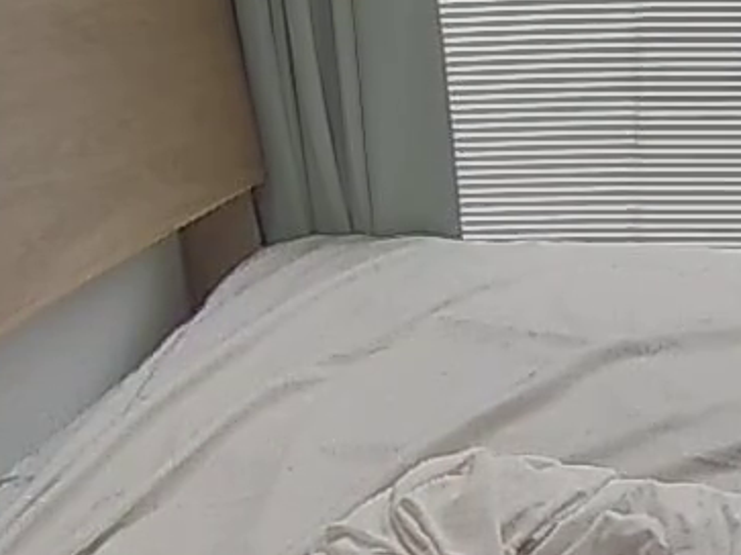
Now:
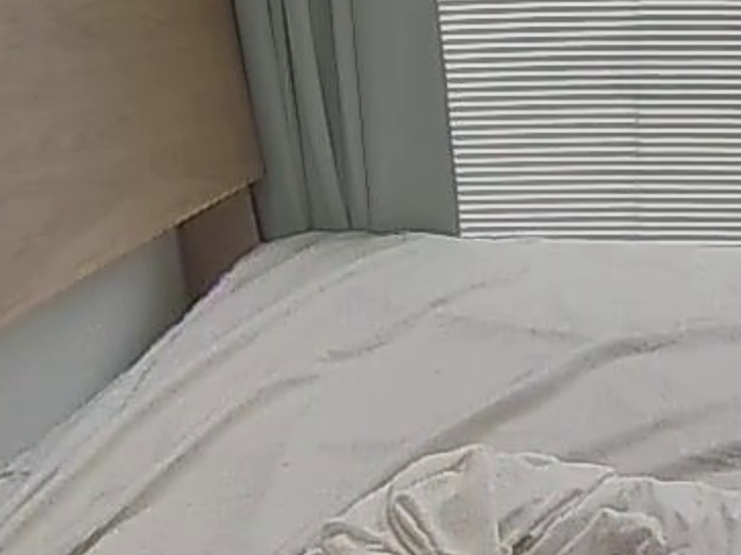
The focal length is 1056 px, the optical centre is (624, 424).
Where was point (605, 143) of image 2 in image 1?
[606, 146]
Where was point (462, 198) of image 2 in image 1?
[464, 204]
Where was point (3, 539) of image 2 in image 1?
[6, 544]
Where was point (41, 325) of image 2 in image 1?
[44, 330]
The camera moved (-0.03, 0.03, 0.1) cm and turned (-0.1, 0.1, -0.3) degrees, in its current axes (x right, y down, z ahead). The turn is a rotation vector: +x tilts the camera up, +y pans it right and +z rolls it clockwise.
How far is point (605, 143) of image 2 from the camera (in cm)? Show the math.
Match in image 1: (606, 146)
Lens distortion: small
Corrected for the turn = (606, 146) rotated by (0.1, -0.1, 0.3) degrees = (606, 144)
Disparity in x = 606 − 605 = 1 px, too small to triangulate
Depth ≈ 147.8 cm
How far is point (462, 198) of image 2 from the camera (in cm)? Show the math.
Match in image 1: (464, 204)
Lens distortion: small
Corrected for the turn = (464, 204) rotated by (0.1, -0.1, 0.3) degrees = (463, 201)
Disparity in y = 201 − 198 = 3 px, too small to triangulate
Depth ≈ 149.8 cm
